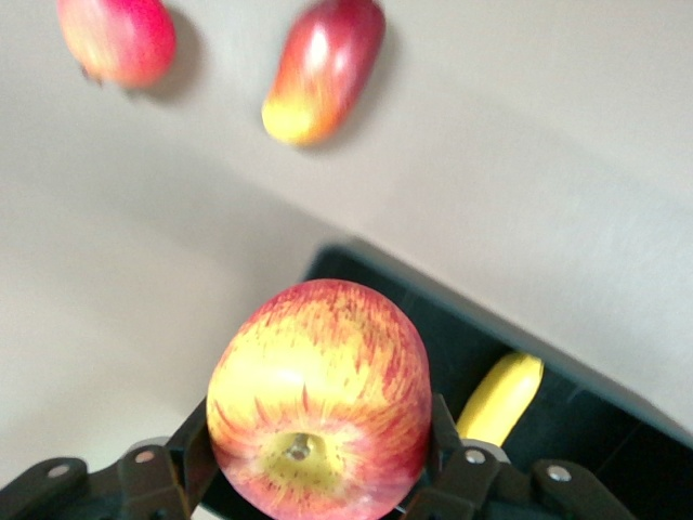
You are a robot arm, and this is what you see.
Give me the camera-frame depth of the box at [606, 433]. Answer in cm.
Close to 37.3 cm.

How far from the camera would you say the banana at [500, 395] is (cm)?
Close to 34.1 cm.

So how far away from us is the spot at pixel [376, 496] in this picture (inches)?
About 4.6 in from the camera.

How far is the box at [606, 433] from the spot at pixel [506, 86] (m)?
That's roughly 0.315 m.

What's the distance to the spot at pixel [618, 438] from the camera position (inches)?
That's 14.7 in.

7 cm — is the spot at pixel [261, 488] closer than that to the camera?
No

